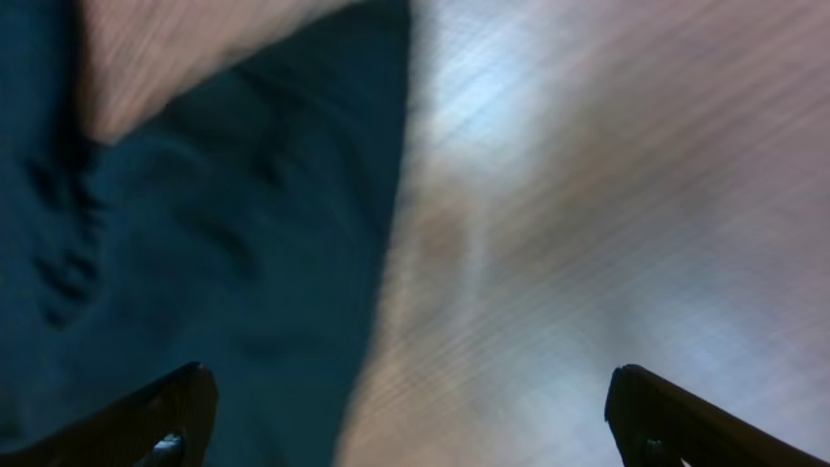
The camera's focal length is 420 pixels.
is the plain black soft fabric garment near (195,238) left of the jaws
yes

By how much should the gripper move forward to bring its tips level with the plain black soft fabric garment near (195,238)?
about 5.0 in

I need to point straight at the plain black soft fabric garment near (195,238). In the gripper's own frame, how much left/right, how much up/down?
4.5 in to the left, 0.9 in down

